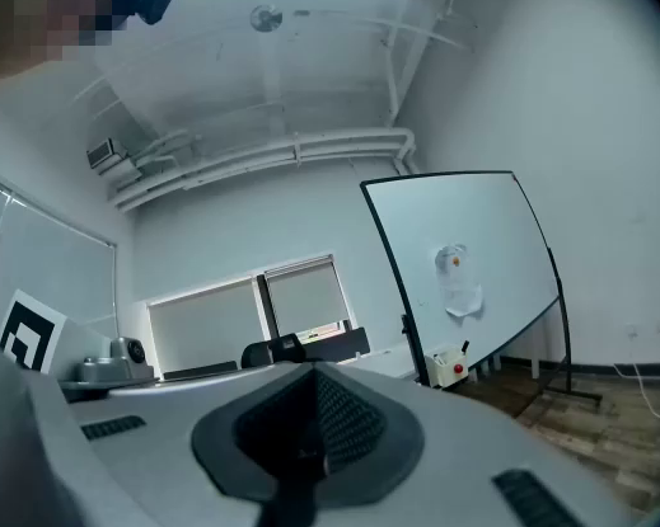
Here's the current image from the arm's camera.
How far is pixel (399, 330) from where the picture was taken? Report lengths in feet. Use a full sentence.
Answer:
In camera coordinates, pixel (399, 330) has a depth of 5.8 ft.
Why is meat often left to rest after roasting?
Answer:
Resting helps the meat keep its juices when it is cut.
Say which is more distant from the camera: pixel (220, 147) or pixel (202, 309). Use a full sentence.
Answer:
Of the pair pixel (220, 147) and pixel (202, 309), the one farther out is pixel (220, 147).
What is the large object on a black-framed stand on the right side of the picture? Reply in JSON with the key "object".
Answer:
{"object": "whiteboard"}
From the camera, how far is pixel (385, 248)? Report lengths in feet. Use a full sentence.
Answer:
The distance between the lens and pixel (385, 248) is 2.4 ft.
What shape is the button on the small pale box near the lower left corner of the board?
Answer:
Round
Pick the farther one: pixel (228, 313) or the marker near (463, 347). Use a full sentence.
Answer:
Of pixel (228, 313) and the marker near (463, 347), the more distant from the viewpoint is pixel (228, 313).
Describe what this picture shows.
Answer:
A wide-angle view of a pale-walled room with a whiteboard on a stand, windows with blinds, pipes near the ceiling, and a grey gripper in the foreground.
